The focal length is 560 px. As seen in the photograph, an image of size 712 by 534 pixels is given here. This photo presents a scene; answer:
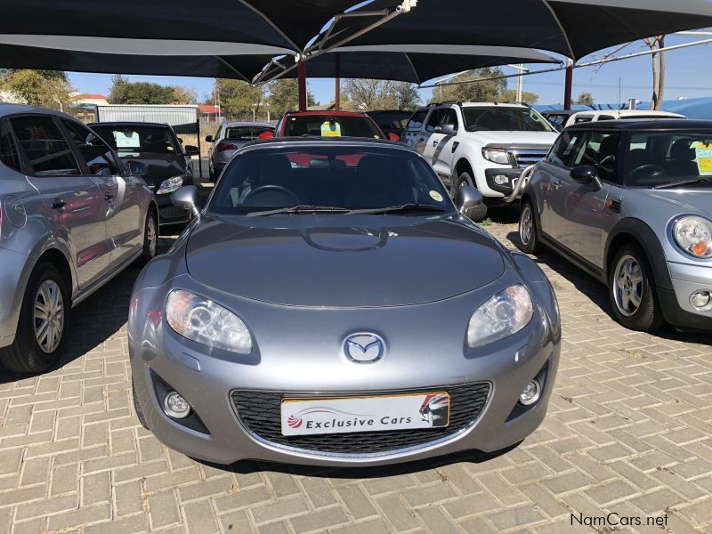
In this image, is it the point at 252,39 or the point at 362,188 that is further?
the point at 252,39

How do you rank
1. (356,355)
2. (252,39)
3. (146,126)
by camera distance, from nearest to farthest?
(356,355) → (146,126) → (252,39)

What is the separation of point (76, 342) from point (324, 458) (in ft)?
9.52

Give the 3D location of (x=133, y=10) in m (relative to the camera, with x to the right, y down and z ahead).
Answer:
(-4.42, -5.11, 11.22)

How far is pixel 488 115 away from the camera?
10.2 meters

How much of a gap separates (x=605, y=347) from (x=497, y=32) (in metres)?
12.1

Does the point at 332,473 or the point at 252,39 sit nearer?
the point at 332,473

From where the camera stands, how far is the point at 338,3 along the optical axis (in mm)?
10430

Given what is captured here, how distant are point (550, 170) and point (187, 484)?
5.31 metres

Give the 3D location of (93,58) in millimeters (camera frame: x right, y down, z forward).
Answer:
(-7729, -6134, 16562)

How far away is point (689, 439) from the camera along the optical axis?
9.84ft

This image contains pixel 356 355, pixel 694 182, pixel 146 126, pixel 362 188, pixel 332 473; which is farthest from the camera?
pixel 146 126

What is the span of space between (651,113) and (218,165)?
896cm

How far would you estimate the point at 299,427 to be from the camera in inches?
86.3

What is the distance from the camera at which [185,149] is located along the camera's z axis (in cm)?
1002

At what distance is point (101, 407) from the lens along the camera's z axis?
3340mm

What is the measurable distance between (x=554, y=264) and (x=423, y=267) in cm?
457

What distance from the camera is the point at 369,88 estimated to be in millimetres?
55344

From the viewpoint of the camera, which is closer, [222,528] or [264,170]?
[222,528]

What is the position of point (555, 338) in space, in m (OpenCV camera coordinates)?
(0.91, 0.33, 2.58)

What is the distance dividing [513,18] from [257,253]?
12542 millimetres

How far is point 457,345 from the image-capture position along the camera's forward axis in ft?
7.43

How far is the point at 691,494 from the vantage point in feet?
8.30
